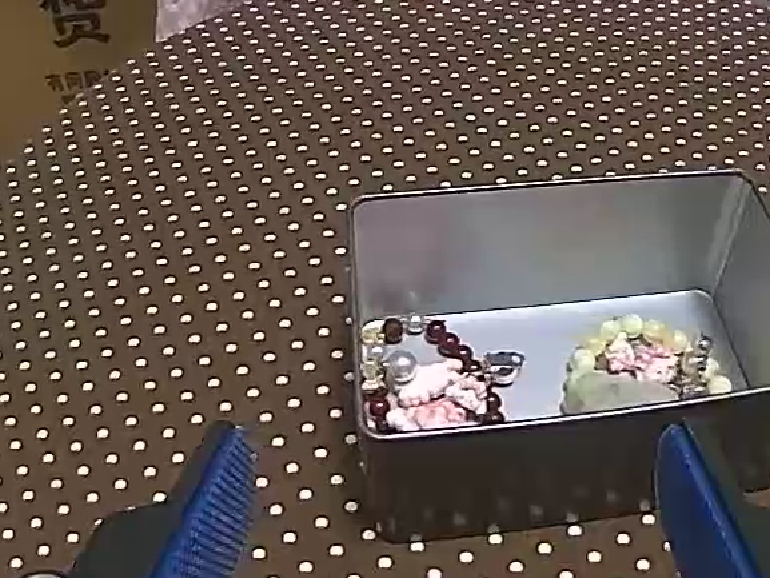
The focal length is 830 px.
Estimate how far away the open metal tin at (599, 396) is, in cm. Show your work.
Physical size ≈ 11.5 cm
Opposite edges: (585, 180), (607, 518)
Apparent size = √((607 − 585)² + (518 − 180)²) = 339 px
Distance = focal length × physical size / apparent size = 830 × 11.5 / 339 = 28.2 cm
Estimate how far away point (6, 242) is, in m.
0.351
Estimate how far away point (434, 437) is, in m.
0.212
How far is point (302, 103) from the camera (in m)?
0.425
